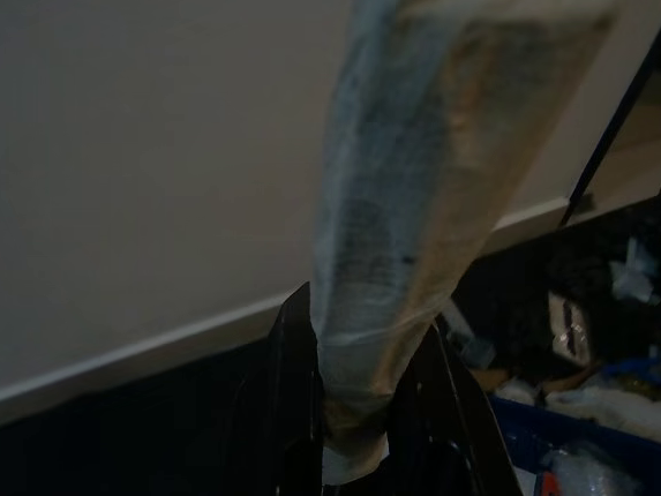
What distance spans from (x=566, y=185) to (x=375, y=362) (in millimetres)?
873

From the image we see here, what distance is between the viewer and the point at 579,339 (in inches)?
29.60

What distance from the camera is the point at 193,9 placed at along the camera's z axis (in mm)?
358

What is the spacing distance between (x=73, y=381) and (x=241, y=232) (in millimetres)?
371

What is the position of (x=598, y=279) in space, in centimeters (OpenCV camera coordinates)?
(46.7, 5.5, 80.8)

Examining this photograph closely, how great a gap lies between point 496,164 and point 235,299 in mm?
664

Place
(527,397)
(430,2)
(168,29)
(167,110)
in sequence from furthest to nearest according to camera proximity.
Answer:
(527,397) → (167,110) → (168,29) → (430,2)

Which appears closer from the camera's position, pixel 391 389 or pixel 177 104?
pixel 391 389

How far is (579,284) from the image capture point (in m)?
0.808

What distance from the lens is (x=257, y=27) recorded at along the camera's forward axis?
0.388 metres

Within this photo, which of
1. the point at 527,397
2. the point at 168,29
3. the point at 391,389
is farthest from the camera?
the point at 527,397

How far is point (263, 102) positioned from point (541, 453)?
0.554m

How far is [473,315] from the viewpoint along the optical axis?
31.08 inches

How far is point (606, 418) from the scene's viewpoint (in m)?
0.636

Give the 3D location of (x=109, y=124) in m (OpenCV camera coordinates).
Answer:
(-0.196, -0.110, 0.404)

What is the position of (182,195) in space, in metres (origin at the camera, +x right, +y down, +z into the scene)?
(-0.160, -0.057, 0.497)

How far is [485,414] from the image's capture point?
6.7 centimetres

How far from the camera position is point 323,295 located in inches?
2.40

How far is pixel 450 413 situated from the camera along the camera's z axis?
6.5 centimetres

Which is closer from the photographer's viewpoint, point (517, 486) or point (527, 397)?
point (517, 486)

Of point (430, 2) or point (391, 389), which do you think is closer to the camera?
point (430, 2)

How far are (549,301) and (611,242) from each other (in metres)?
0.185
